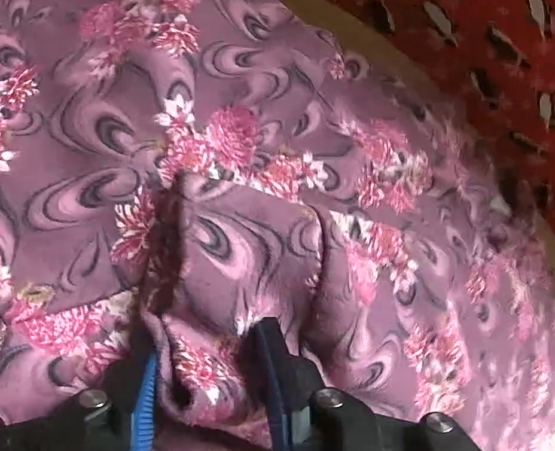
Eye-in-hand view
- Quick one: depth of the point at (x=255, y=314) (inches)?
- 4 inches.
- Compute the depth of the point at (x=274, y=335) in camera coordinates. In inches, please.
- 4 inches.
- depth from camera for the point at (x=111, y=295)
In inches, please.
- 4 inches.
